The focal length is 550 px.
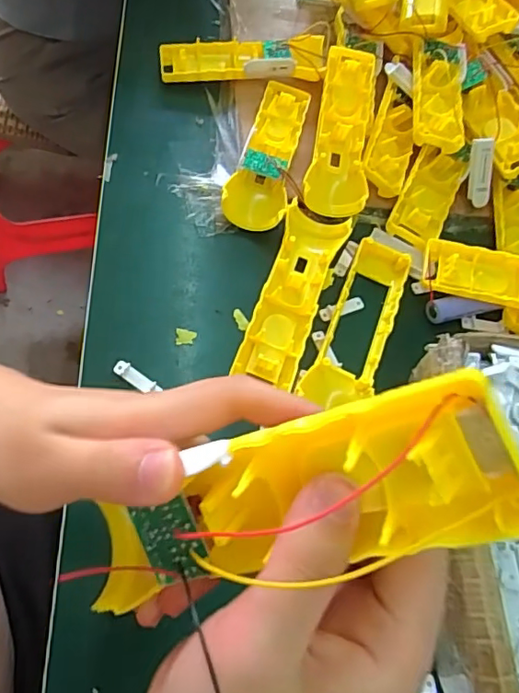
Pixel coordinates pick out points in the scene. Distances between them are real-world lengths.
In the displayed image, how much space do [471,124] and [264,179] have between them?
0.21 metres

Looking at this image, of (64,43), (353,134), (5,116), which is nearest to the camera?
(353,134)

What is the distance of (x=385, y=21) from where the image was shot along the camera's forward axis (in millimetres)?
520

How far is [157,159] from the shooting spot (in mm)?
459

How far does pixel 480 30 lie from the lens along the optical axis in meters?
0.51

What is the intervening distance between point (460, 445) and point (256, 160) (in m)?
0.34

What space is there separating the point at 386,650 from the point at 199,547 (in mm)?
62

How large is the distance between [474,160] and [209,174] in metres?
0.23

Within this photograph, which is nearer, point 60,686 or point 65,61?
point 60,686

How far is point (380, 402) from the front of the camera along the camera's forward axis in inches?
6.39

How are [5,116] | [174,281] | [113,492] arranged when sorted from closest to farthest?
[113,492]
[174,281]
[5,116]

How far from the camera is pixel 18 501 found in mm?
201

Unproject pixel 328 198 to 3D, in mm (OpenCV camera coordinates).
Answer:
(57, -127, 459)

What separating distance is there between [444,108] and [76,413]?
437mm

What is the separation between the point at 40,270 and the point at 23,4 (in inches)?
22.16

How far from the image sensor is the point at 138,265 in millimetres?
414

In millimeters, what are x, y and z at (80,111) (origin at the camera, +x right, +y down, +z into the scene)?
(-257, -338, 730)

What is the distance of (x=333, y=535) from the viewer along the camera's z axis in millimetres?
163

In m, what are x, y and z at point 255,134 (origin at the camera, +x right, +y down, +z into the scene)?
(-0.004, -0.184, 0.458)

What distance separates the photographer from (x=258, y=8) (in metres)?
0.58

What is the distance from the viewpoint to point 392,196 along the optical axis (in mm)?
478

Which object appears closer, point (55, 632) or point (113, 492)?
point (113, 492)

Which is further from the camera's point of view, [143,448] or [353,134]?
[353,134]
